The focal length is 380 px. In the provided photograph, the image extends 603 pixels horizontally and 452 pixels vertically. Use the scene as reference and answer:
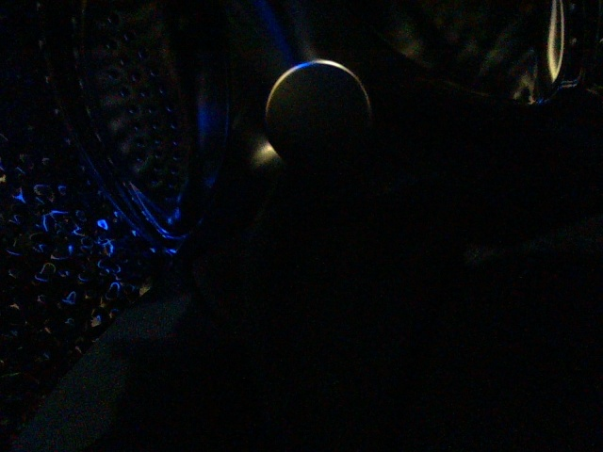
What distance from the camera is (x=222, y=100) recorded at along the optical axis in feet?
1.241

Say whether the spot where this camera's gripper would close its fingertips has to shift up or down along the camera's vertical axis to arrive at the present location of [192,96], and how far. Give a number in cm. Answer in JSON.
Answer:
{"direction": "up", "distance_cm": 15.6}

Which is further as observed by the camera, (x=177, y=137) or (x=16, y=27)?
(x=177, y=137)

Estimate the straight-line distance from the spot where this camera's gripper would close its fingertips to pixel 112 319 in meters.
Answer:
0.316

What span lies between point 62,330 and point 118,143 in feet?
0.664

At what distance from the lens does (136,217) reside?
44.1 cm

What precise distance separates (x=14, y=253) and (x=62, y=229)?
1.98 inches

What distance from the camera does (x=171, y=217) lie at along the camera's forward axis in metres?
0.457

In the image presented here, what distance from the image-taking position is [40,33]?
0.336 metres

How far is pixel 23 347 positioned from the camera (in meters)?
0.279

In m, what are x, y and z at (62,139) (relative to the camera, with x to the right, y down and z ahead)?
(-0.234, -0.090, 0.365)

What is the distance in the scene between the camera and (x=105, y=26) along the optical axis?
356mm

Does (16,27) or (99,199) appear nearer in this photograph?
(16,27)

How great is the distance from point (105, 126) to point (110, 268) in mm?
151

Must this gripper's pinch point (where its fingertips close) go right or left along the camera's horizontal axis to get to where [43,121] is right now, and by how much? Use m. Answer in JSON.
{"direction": "left", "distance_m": 0.249}

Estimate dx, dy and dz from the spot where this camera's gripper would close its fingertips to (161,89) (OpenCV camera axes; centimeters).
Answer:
(-15.6, -16.6, 28.8)

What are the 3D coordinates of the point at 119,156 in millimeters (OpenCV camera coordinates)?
(-200, -82, 412)

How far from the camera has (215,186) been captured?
0.421 m

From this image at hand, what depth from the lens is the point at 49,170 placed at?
0.344m

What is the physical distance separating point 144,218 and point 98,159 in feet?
0.273

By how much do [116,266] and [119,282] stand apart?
19mm

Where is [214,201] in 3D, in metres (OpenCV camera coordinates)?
(-0.099, -0.034, 0.430)

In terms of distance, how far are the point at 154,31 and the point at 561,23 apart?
0.387 m

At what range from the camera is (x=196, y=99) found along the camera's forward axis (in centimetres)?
38.2
